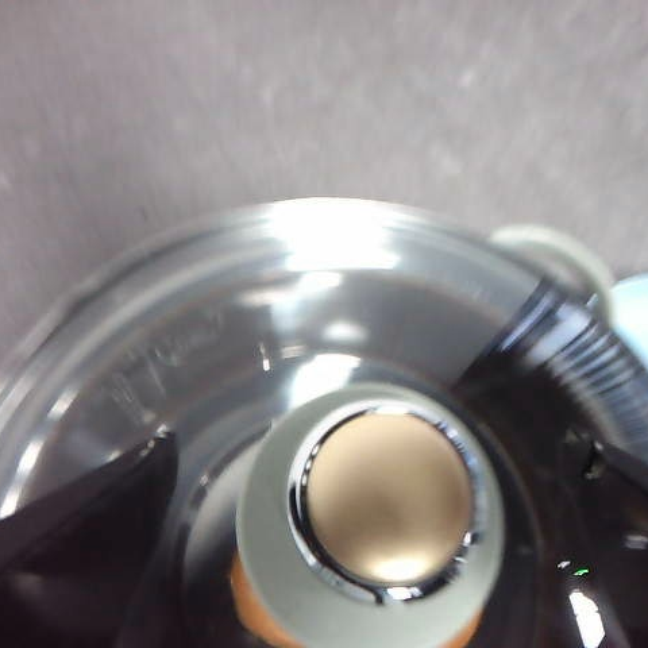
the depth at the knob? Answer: 14.5 cm
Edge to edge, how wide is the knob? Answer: 4.0 cm
